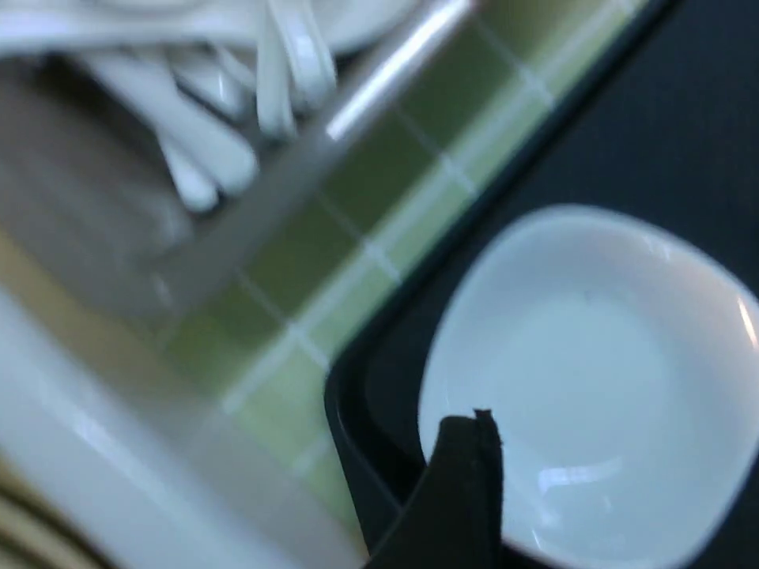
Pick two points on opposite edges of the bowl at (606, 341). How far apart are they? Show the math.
Physical size ≈ 13.4 cm
Edge pixels: (443, 317), (749, 470)
Apparent size = sqrt((749 - 443)^2 + (470 - 317)^2) = 342 px
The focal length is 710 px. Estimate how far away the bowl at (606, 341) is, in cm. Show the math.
Depth = focal length * physical size / apparent size = 710 * 13.4 / 342 = 27.8 cm
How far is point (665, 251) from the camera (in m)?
0.279
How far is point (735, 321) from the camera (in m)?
0.276
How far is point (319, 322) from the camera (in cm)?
30.0
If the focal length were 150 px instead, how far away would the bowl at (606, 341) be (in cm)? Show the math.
Depth = focal length * physical size / apparent size = 150 * 13.4 / 342 = 5.9 cm
